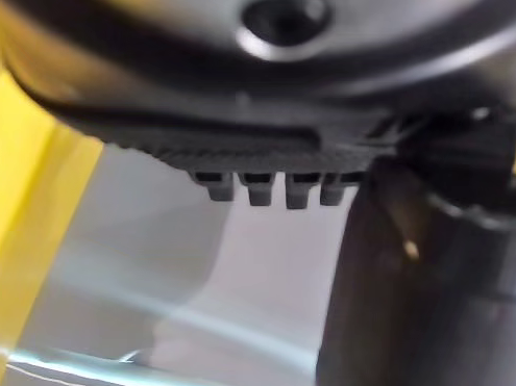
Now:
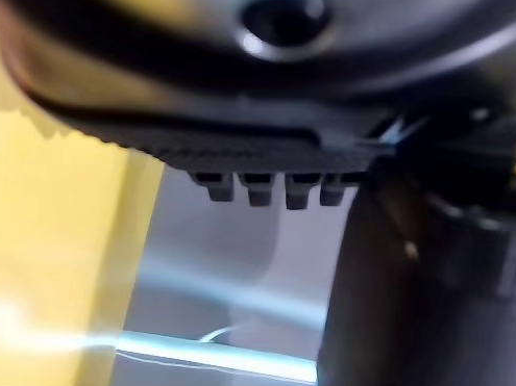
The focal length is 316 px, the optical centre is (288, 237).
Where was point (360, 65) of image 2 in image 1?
on the gripper
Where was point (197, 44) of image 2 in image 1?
on the gripper
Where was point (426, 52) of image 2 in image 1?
on the gripper
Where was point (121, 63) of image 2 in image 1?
on the gripper
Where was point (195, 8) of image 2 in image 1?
moved
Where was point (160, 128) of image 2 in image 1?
on the gripper
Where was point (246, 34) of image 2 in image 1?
moved
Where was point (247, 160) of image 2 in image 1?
on the gripper
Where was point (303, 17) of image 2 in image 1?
on the gripper
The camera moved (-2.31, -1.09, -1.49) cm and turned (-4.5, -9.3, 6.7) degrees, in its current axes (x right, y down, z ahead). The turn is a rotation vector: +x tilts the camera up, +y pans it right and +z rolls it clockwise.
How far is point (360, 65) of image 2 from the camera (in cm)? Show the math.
In image 1: it moves with the camera, so can't triangulate
Depth ≈ 4.5 cm
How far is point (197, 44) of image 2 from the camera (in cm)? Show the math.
In image 1: it moves with the camera, so can't triangulate
Depth ≈ 4.3 cm
